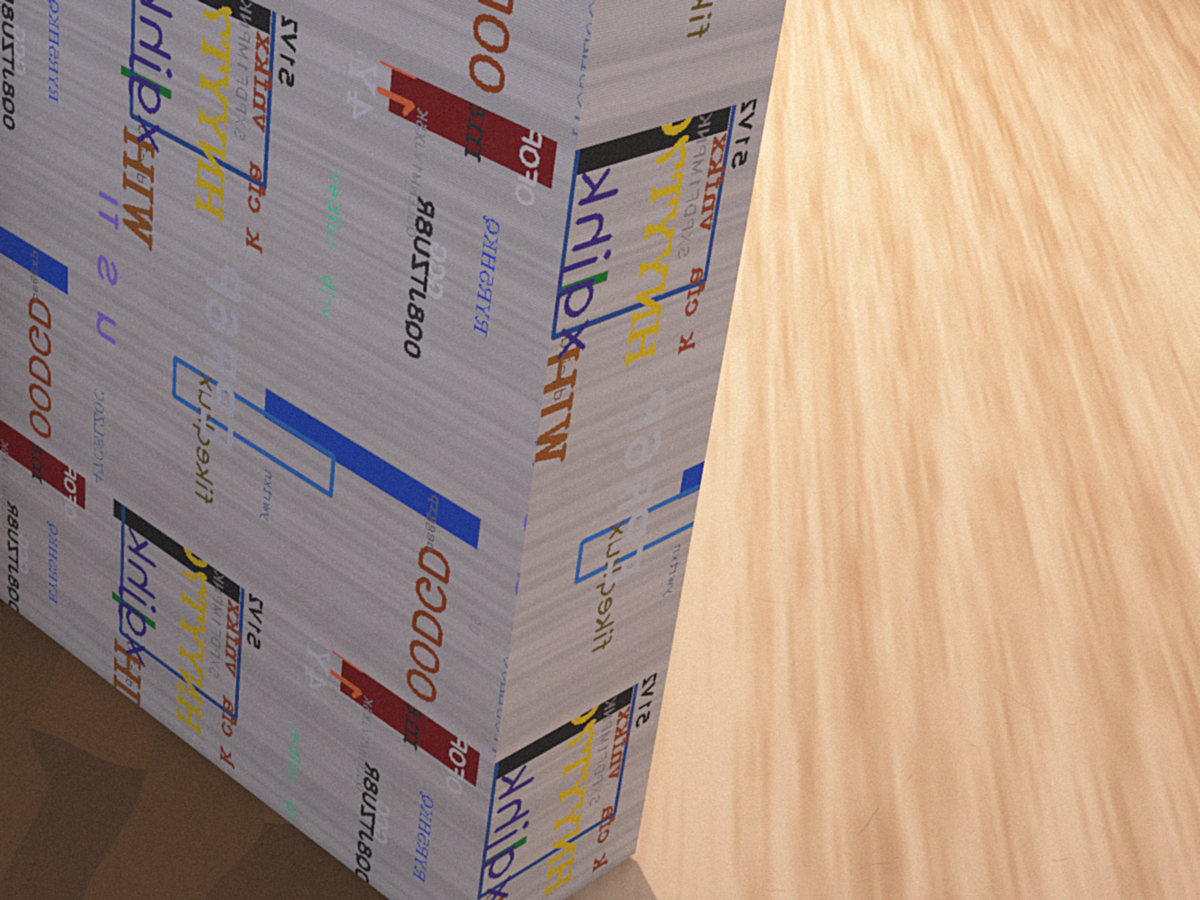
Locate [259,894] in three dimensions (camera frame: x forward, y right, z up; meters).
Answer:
(0.471, -0.077, -0.100)

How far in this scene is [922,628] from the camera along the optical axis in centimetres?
60.3

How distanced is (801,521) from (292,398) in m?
0.242

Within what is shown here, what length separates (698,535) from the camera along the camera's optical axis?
0.631 metres

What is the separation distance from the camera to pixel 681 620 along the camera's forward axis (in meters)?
0.590

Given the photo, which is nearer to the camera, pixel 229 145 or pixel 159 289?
pixel 229 145

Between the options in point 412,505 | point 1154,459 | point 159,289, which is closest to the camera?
point 412,505

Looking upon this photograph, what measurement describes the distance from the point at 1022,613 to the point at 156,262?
28.5cm

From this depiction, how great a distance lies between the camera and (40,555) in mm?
535

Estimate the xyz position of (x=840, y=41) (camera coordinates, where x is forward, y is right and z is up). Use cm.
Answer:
(107.1, 12.3, 20.9)

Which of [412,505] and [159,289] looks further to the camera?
[159,289]

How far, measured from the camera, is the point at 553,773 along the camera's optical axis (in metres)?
0.454

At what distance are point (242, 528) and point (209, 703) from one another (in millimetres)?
55

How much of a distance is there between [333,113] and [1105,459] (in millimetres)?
380

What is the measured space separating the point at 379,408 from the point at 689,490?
0.069 m

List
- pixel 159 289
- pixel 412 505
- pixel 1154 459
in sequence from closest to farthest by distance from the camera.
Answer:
1. pixel 412 505
2. pixel 159 289
3. pixel 1154 459

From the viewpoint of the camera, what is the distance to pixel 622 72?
368 mm

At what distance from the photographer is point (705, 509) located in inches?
25.40

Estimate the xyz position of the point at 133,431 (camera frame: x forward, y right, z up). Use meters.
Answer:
(0.489, -0.109, 0.004)

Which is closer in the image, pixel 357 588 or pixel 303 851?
pixel 357 588

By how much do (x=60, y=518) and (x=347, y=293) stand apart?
0.460ft

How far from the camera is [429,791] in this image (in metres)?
0.452

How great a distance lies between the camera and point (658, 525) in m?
0.443
